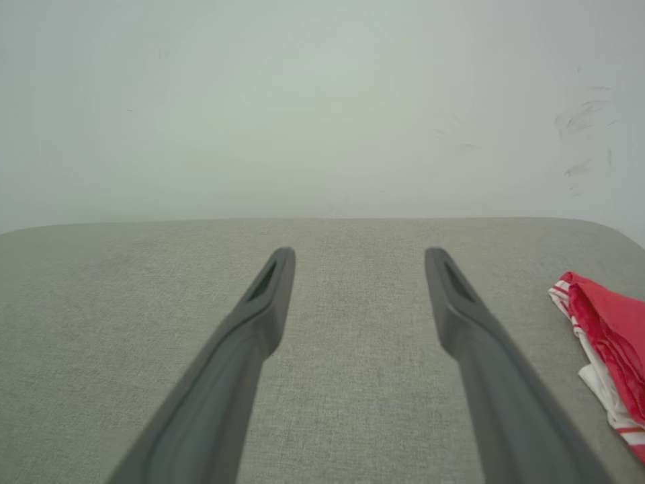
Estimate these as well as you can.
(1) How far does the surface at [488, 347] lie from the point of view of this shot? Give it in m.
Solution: 0.068 meters
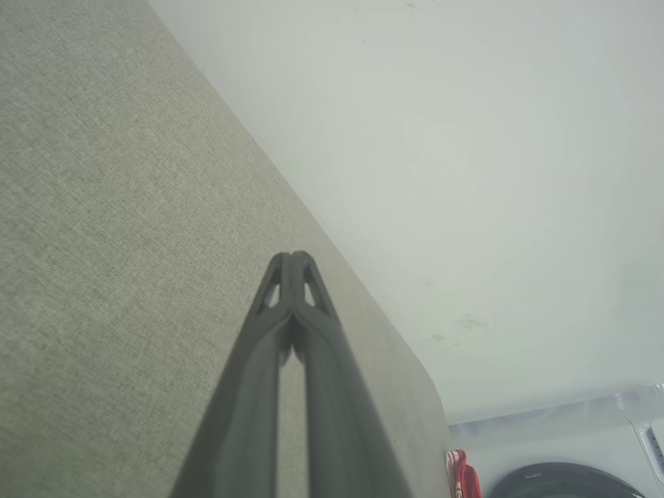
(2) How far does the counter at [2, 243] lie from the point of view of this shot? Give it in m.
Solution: 0.136 meters
